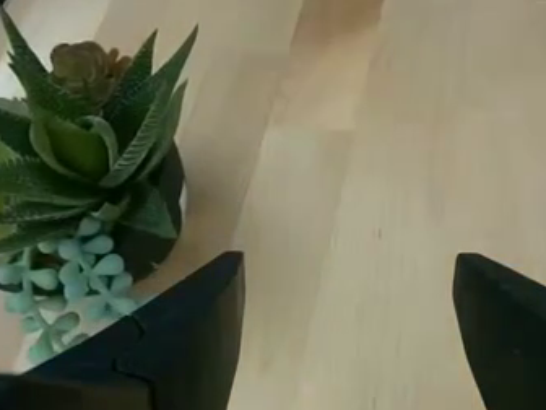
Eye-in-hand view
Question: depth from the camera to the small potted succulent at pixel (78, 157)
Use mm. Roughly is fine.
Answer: 178 mm.

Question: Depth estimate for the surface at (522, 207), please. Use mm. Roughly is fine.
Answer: 219 mm.

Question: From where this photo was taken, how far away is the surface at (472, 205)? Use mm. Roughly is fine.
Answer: 226 mm.

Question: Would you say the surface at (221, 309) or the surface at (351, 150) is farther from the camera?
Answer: The surface at (351, 150).

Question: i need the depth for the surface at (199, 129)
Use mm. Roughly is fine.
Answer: 288 mm.

